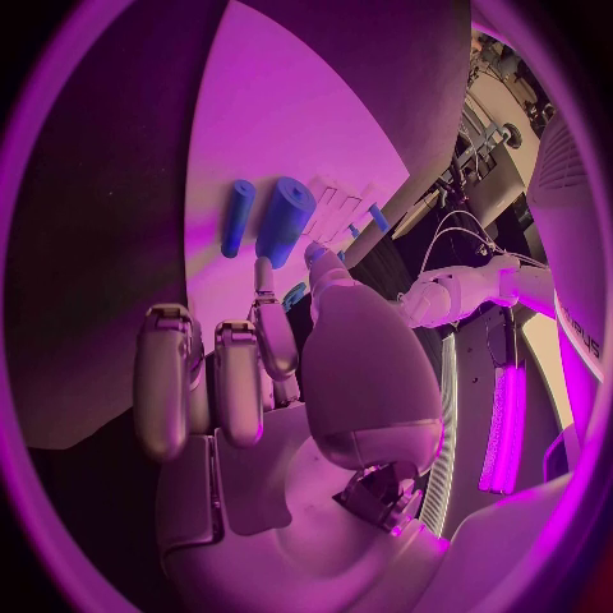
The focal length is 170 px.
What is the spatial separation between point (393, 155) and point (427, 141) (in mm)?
113

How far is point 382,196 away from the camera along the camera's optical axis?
269 mm

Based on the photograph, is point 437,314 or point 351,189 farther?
point 437,314

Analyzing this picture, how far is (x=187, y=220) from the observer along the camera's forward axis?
0.09 metres

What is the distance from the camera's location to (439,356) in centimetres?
230.3

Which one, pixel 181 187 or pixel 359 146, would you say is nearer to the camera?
pixel 181 187

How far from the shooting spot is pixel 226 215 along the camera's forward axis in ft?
0.36

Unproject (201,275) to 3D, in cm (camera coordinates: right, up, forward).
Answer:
(-9.0, 2.2, 13.7)

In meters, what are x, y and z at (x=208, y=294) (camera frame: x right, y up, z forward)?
(-0.100, 0.010, 0.168)

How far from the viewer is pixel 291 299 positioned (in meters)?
0.39

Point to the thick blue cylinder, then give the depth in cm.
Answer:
(284,221), 11.5 cm

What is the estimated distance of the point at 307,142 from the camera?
10.0 centimetres

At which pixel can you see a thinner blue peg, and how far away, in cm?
[239,215], 9.7 cm

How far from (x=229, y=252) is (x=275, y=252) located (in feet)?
0.12

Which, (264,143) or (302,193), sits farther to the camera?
(302,193)

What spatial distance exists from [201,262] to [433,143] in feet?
1.36

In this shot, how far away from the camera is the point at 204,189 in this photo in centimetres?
8.2

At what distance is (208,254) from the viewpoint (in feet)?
0.41

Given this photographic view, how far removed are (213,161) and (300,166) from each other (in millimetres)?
68
